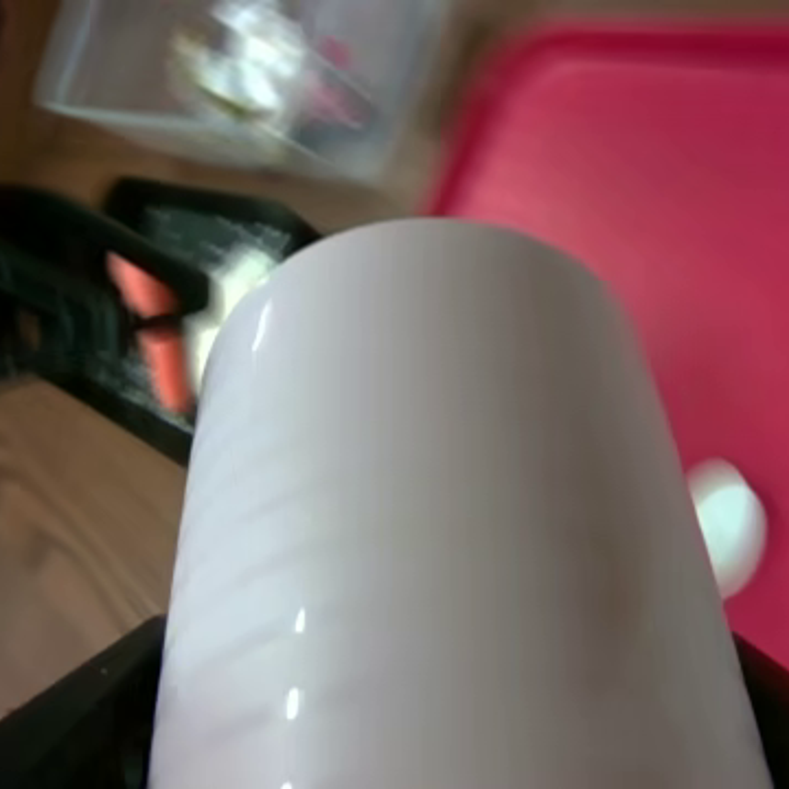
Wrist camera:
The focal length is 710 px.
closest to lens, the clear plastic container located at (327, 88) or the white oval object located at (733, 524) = white oval object
